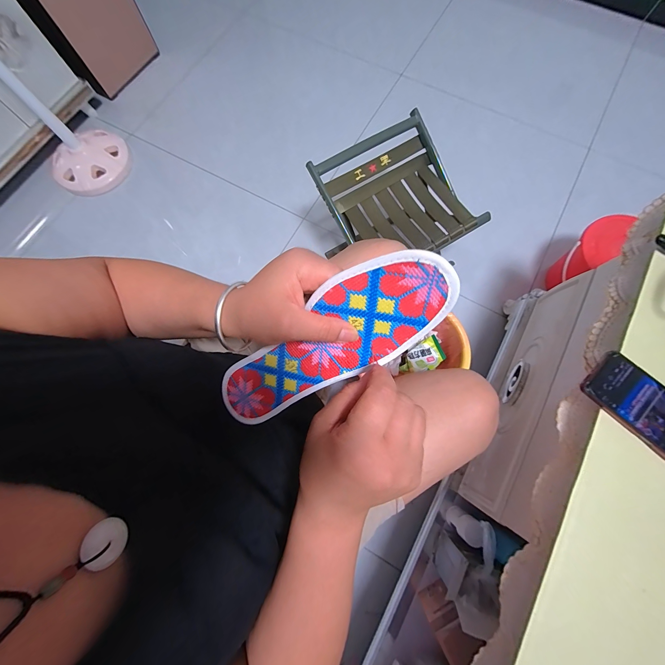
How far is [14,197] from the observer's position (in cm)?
100.4

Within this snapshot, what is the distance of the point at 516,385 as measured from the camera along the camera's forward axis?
640 millimetres

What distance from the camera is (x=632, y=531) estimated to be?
0.348 metres

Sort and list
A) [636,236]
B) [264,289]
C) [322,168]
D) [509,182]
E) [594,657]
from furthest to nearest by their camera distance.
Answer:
[509,182] → [322,168] → [636,236] → [594,657] → [264,289]

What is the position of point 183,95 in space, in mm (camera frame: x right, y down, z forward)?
(-616, -981, 1187)

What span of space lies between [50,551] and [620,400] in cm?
57.2

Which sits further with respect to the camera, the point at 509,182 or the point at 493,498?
the point at 509,182

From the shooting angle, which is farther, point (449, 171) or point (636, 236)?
point (449, 171)

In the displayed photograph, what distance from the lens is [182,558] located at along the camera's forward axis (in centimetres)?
20.8

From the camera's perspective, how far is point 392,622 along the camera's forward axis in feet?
2.079

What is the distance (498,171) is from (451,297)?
4.120ft

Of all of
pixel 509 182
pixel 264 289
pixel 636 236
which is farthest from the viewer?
pixel 509 182

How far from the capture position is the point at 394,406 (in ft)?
0.633

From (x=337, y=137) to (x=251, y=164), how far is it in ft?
1.230

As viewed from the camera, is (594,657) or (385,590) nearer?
(594,657)

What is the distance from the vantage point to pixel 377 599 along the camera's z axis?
736mm

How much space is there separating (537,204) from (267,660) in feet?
4.552

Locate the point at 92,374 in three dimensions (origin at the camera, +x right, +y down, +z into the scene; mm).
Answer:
(-170, 30, 204)

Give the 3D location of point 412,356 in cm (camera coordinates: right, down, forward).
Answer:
(19.6, 5.9, 69.8)

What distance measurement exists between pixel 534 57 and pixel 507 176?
67.1 centimetres

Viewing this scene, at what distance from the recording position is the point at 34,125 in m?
0.955

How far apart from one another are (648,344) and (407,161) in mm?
651

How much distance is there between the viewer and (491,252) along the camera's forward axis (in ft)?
3.347
